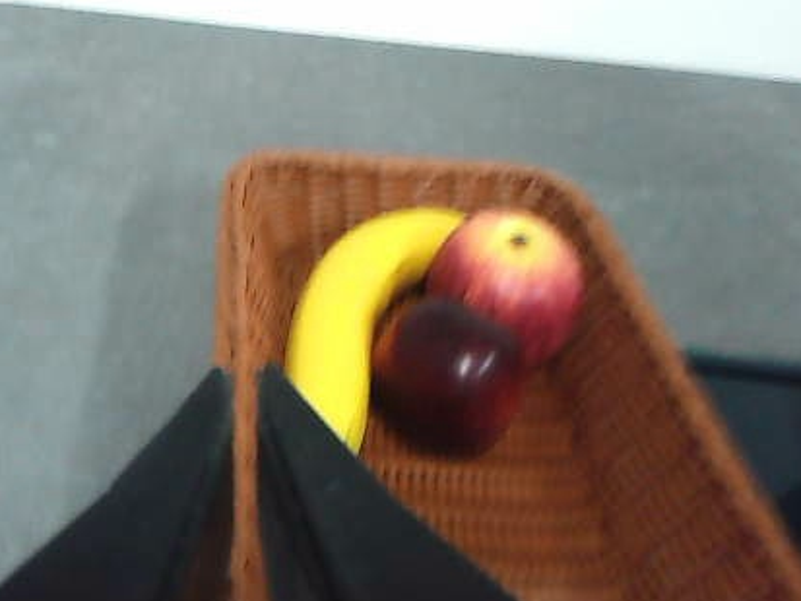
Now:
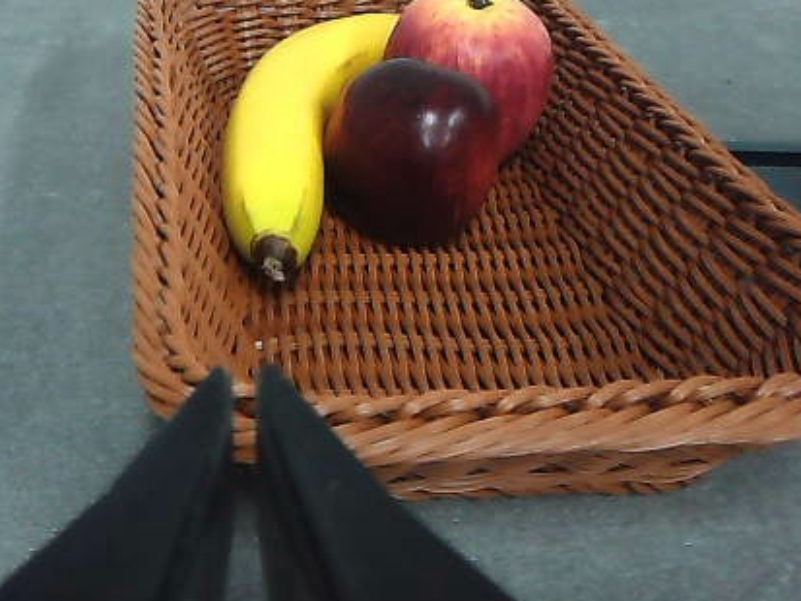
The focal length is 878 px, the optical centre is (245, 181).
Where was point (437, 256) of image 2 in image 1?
[461, 468]
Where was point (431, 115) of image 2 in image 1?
[467, 359]
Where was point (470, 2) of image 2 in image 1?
[510, 240]
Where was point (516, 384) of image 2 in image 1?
out of view
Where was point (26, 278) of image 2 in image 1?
[111, 448]
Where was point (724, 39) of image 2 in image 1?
[757, 225]
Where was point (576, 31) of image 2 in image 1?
[604, 265]
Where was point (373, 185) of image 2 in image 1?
[410, 408]
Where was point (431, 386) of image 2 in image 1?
out of view
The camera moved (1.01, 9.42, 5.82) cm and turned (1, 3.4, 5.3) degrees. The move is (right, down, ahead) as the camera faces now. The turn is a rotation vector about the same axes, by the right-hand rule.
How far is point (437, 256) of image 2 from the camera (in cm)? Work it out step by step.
In image 1: (461, 468)
Lens distortion: small
Corrected for the turn = (461, 468) rotated by (-1, -3.4, -5.3) degrees = (434, 462)
Parallax in y = 462 - 256 = 206 px
Pixels from centre = 462 - 181 = 281 px
Depth = (focal length * move down - pixels from centre * move ahead) / parallax = (878 * 9.42 - 281 * 5.82) / 206 = (8270.76 - 1635.42) / 206 = 6635.34 / 206 = 32.2 cm
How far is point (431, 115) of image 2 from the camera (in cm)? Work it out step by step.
In image 1: (467, 359)
Lens distortion: small
Corrected for the turn = (467, 359) rotated by (-1, -3.4, -5.3) degrees = (429, 354)
Parallax in y = 354 - 115 = 239 px
Pixels from centre = 354 - 181 = 173 px
Depth = (focal length * move down - pixels from centre * move ahead) / parallax = (878 * 9.42 - 173 * 5.82) / 239 = (8270.76 - 1006.86) / 239 = 7263.9 / 239 = 30.4 cm
